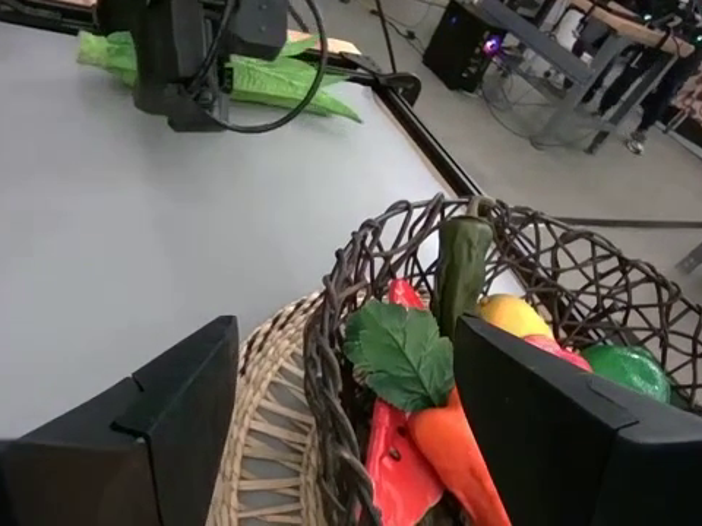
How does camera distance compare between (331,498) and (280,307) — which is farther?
(280,307)

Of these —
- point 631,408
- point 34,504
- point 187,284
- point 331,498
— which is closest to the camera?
point 34,504

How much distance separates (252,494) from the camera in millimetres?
253

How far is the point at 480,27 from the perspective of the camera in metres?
3.189

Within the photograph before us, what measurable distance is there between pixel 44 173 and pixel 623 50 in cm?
352.9

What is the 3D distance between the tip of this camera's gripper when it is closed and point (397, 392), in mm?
136

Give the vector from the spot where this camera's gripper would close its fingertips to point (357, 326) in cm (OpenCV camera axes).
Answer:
(0.1, 1.3, 12.0)

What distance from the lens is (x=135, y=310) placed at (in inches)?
12.09

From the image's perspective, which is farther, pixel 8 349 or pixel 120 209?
pixel 120 209

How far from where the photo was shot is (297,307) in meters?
0.358

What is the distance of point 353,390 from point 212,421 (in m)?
0.171

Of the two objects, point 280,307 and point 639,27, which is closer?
point 280,307

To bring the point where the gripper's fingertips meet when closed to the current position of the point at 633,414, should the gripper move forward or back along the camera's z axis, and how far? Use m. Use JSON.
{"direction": "back", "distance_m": 0.044}

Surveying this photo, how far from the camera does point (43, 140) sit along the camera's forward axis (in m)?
0.385

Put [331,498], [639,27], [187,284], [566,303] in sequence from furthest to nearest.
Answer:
[639,27]
[566,303]
[187,284]
[331,498]

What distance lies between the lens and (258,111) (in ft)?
1.812

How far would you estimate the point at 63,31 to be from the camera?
0.513 m

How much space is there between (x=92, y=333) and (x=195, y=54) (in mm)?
198

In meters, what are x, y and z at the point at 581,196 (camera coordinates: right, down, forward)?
(1.346, -0.393, 2.903)

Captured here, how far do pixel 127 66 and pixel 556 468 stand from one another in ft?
1.739

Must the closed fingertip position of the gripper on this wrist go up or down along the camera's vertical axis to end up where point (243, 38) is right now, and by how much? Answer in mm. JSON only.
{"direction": "up", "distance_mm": 183}

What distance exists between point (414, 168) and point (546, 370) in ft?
1.753

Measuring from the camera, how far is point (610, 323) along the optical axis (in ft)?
1.230

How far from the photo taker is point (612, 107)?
339.2 centimetres

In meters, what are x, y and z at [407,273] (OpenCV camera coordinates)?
(0.039, 0.008, 0.345)

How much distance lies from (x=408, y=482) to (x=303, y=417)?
3.53 inches

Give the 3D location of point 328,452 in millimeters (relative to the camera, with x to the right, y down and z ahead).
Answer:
(-9, 73, 185)
